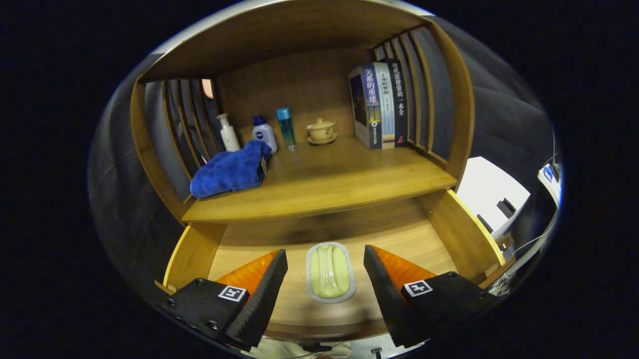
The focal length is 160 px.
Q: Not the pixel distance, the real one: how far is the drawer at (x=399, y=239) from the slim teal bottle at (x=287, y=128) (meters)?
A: 0.415
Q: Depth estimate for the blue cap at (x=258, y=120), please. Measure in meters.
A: 0.399
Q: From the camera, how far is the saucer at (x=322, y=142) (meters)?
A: 0.447
